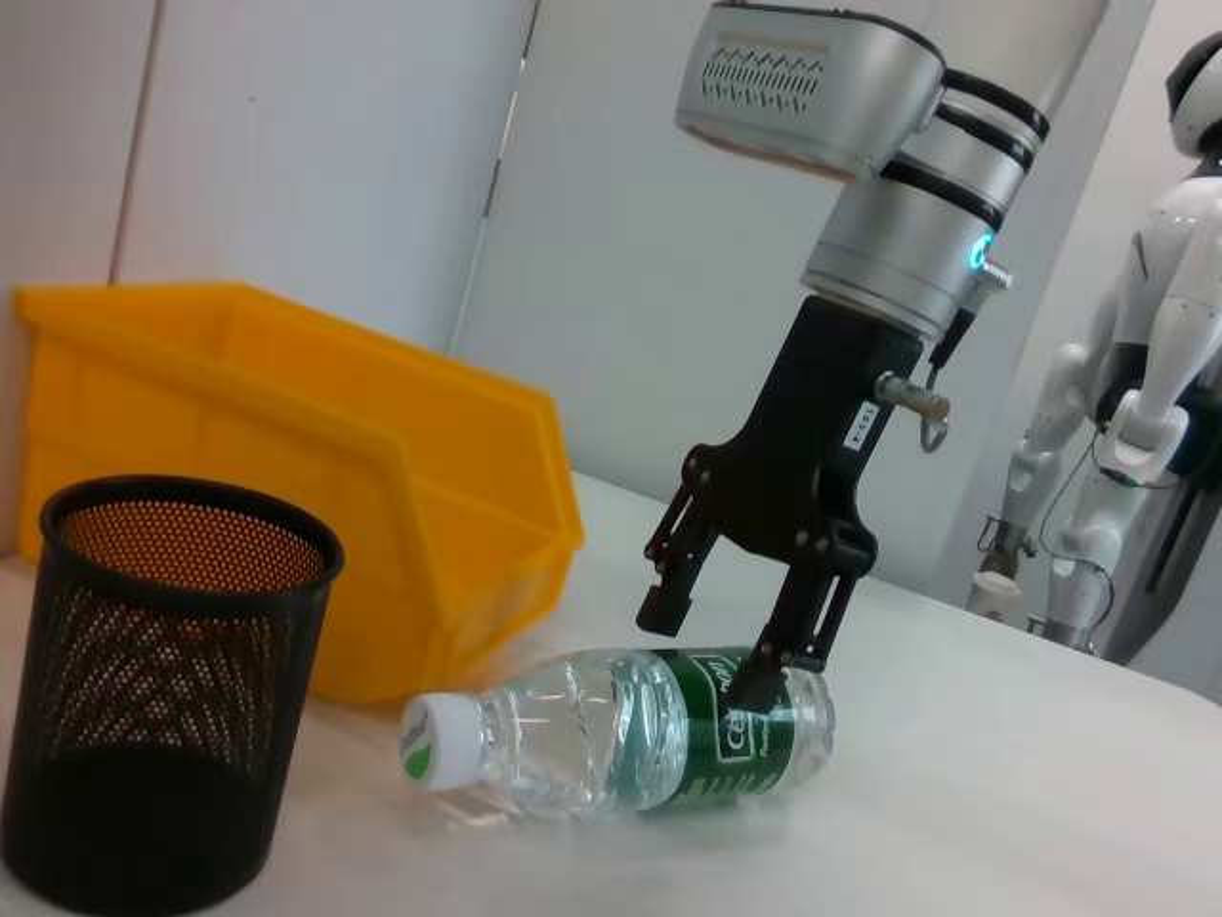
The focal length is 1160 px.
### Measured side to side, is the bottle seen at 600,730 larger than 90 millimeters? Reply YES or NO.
NO

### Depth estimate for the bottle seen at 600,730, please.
417 millimeters

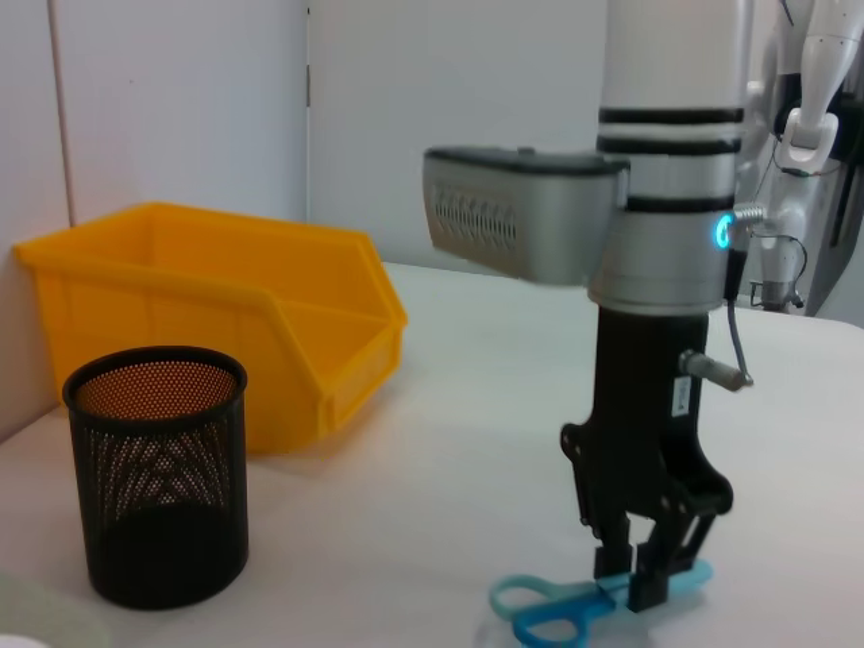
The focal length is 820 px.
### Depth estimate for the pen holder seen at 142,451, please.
367 millimeters

